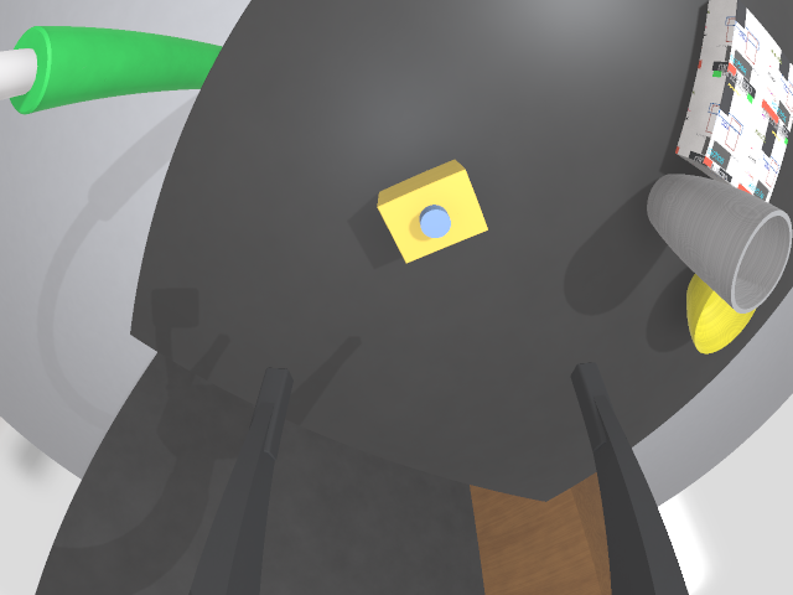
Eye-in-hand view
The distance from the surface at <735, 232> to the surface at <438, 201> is 0.20 m.
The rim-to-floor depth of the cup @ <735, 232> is 0.12 m.
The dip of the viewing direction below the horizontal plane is 58 deg.
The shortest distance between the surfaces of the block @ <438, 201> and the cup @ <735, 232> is 0.16 m.
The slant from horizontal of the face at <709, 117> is 89 deg.
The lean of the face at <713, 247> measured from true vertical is 1 deg.
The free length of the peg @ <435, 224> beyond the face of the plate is 0.01 m.
